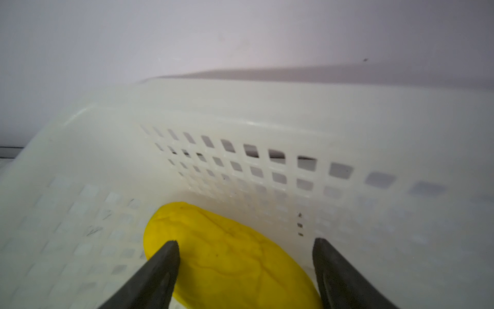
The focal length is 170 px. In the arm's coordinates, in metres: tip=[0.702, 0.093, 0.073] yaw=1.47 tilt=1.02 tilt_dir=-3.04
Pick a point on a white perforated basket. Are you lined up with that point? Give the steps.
White perforated basket: at (160, 133)
Spot straight below the gripper: (242, 248)
Error right in the picture ≈ -0.027 m
Error up in the picture ≈ 0.046 m
Picture right, in the arm's axes = (cos(yaw), sin(yaw)) = (cos(1.47), sin(1.47)) = (0.101, 0.995)
Picture up, in the arm's axes = (-sin(yaw), cos(yaw)) = (-0.995, 0.101)
Move = error right × picture right + error up × picture up = -0.027 × (0.101, 0.995) + 0.046 × (-0.995, 0.101) = (-0.048, -0.022) m
Target = tip + move = (0.702, 0.093) + (-0.048, -0.022) = (0.654, 0.071) m
Distance to move = √((-0.048)² + (-0.022)²) = 0.053 m
Lined up (within 0.02 m)? 0.053 ≥ 0.02, so no
